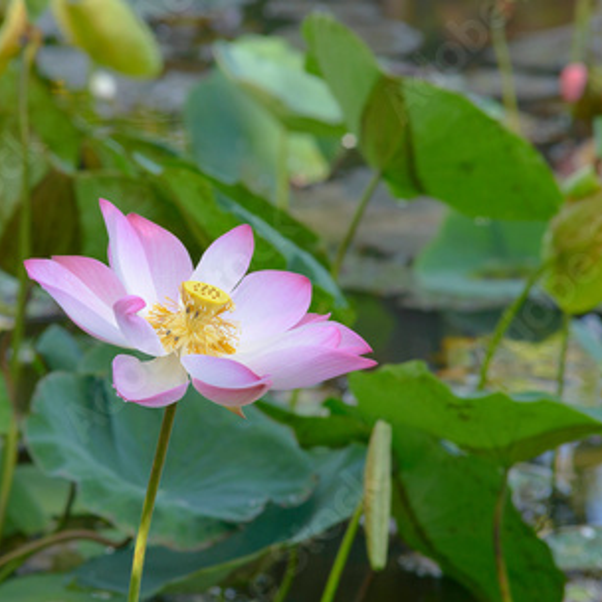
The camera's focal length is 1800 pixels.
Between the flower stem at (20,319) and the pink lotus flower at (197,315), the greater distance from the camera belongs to the flower stem.
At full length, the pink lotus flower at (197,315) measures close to 20.8 cm.
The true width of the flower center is 5.3 cm.
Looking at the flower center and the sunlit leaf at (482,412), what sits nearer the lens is the flower center.
